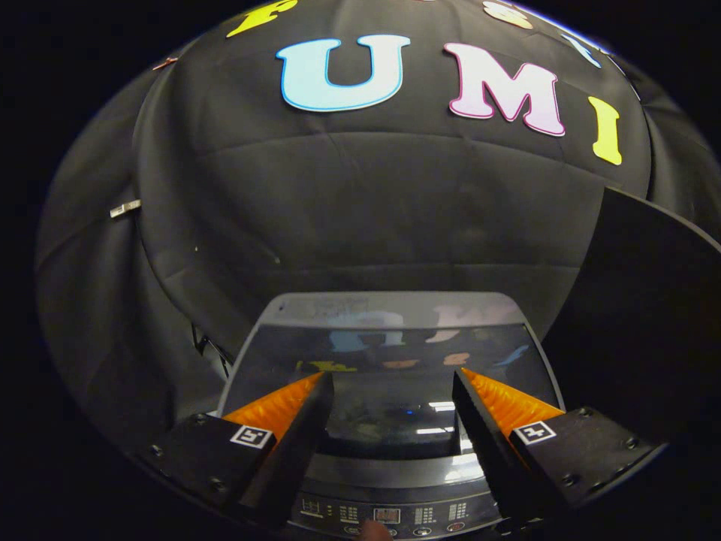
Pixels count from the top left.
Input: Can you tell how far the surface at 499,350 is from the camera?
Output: ~0.237 meters.
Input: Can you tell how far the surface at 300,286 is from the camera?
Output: ~0.681 meters.
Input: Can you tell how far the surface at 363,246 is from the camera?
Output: ~0.612 meters.
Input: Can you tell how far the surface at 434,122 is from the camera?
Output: ~0.445 meters.
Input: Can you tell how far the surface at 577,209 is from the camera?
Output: ~0.507 meters.
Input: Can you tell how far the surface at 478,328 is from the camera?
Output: ~0.266 meters.
